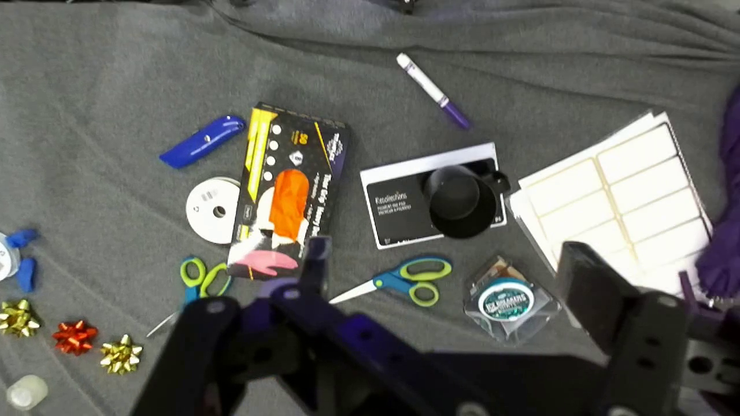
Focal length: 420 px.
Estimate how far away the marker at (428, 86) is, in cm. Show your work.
True span ≈ 14.1 cm
Edges: (398, 55), (468, 127)
Span in the image = √((468 - 398)² + (127 - 55)²) = 100 px
Distance = focal length · true span / span in the image = 420 · 14.1 / 100 = 59.2 cm
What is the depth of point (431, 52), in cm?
58.4
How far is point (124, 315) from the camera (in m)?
0.718
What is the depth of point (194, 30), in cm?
60.2
